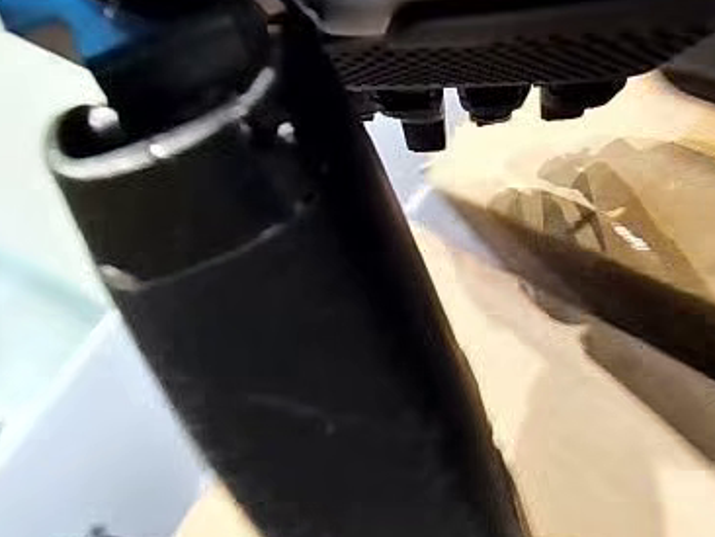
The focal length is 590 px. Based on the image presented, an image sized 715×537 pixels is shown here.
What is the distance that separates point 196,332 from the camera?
0.05 m

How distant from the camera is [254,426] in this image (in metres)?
0.06

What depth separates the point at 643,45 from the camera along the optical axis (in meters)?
0.06

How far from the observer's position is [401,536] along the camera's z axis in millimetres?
63

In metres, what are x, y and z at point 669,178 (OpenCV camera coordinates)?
(0.074, -0.021, 0.132)

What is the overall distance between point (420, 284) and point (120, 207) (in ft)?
0.09

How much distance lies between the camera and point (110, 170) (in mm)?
46

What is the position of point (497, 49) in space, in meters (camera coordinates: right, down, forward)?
(0.015, -0.024, 0.061)

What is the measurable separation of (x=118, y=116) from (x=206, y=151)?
10mm

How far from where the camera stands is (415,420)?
0.06 meters

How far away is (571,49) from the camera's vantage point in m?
0.06

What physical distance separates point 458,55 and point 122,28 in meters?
0.03

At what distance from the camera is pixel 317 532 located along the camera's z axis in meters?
0.06

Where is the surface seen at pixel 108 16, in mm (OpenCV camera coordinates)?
(-21, -21, 51)

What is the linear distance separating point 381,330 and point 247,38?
27mm

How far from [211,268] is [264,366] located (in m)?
0.01

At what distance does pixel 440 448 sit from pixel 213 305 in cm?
2.7

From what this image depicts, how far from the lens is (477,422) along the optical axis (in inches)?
2.47
